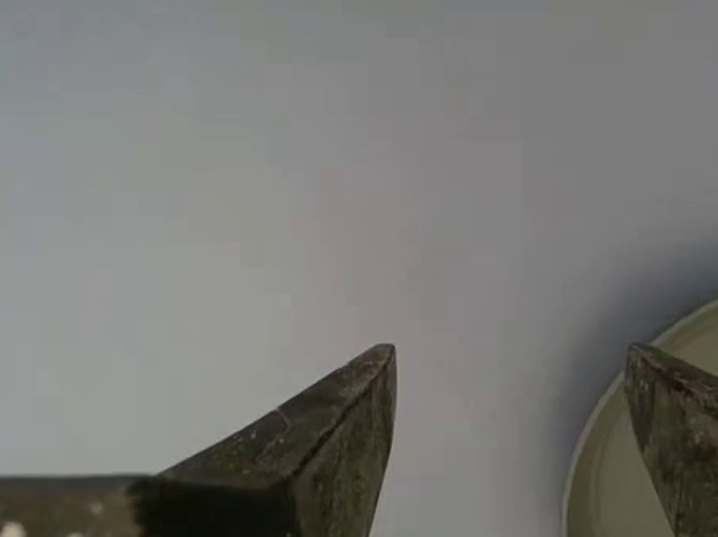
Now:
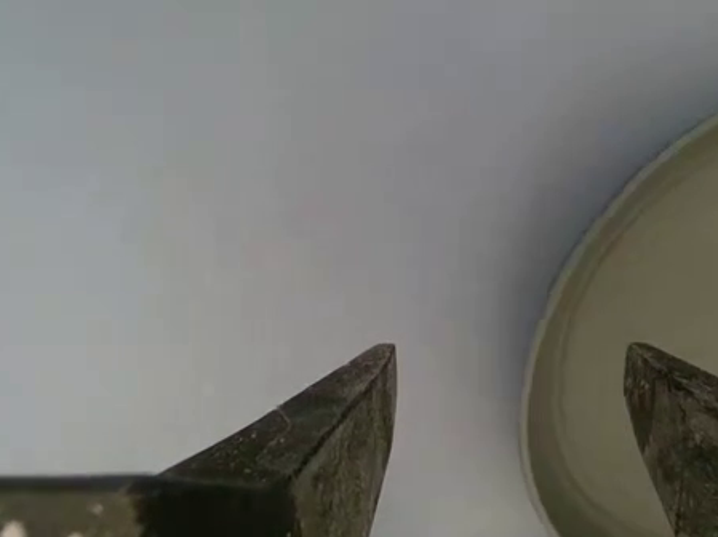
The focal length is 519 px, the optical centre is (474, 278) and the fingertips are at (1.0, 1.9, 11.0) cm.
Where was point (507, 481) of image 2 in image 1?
out of view
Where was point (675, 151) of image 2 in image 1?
[701, 312]
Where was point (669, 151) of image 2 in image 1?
[695, 313]
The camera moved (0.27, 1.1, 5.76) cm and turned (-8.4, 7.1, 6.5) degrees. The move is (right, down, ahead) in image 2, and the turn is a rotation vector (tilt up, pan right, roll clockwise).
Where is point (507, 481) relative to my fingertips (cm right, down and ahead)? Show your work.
Match in image 1: out of view, so can't triangulate
Estimated depth ≈ 18.6 cm
Right of the camera = (x - centre x) × depth / focal length = (507 - 474) × 18.6 / 519 = 1.2 cm
Down from the camera = (y - centre y) × depth / focal length = (481 - 278) × 18.6 / 519 = 7.3 cm
Offset = (right, down, depth) - fingertips = (1.2, 7.3, 18.6) - (1.0, 1.9, 11.0) = (0.2, 5.4, 7.6) cm
Between the fingers? no
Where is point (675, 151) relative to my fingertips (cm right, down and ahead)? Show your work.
Match in image 1: (701, 312)
Lens distortion: small
Without the rotation = (701, 312) rotated by (8.4, -7.1, -6.5) degrees = (627, 215)
Disparity in y = 215 - 151 = 64 px
Pixels from centre = 215 - 278 = -63 px
Depth = (focal length × move down - pixels from centre × move ahead) / disparity = (519 × 1.1 - (-63) × 5.76) / 64 = (570.9 - (-362.88)) / 64 = 933.78 / 64 = 14.6 cm
Right of the camera = (x - centre x) × depth / focal length = (675 - 474) × 14.6 / 519 = 5.7 cm
Down from the camera = (y - centre y) × depth / focal length = (151 - 278) × 14.6 / 519 = -3.6 cm
Offset = (right, down, depth) - fingertips = (5.7, -3.6, 14.6) - (1.0, 1.9, 11.0) = (4.7, -5.5, 3.6) cm
Between the fingers? no
